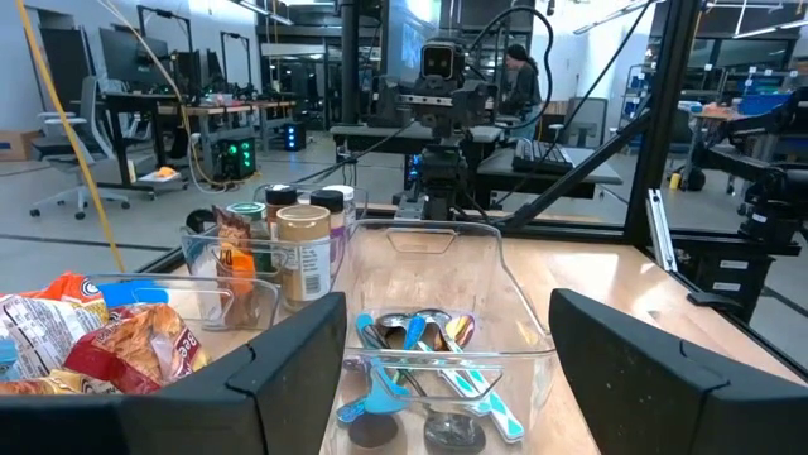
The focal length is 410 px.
Only counting the approach direction, the spoon bin seen at 434,315 is forward of the fingertip plane by 28.5 cm.
In the gripper's frame, the spoon bin seen at 434,315 sits relative to its pointing line, up or down, at 17.8 cm down.
